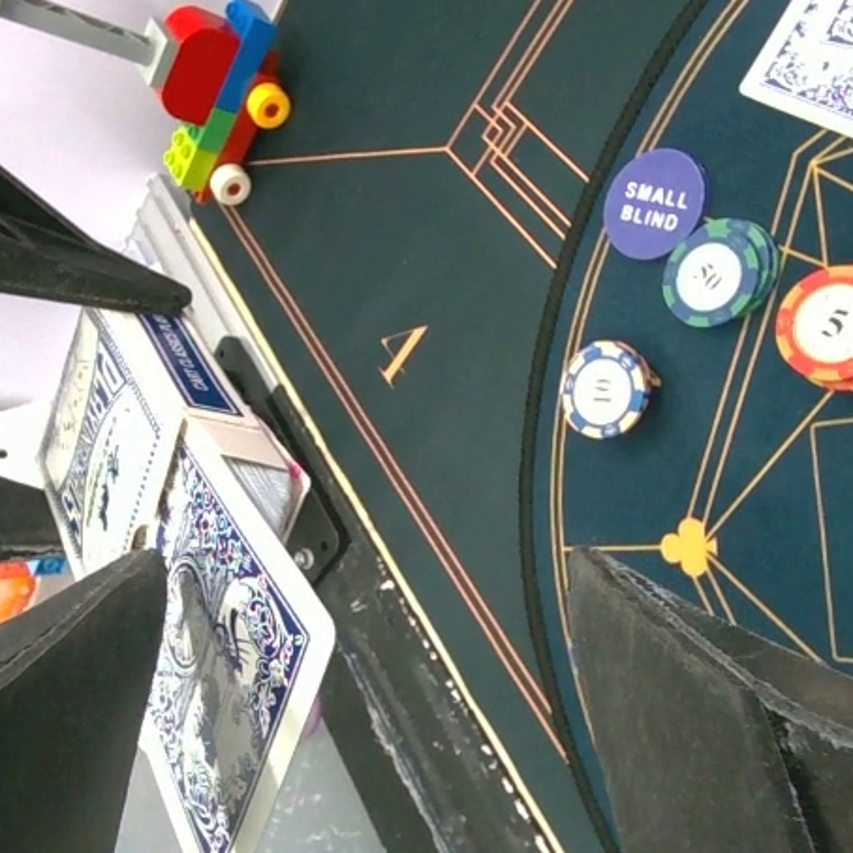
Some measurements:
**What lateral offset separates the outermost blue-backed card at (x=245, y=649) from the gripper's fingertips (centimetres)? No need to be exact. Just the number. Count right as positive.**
-2

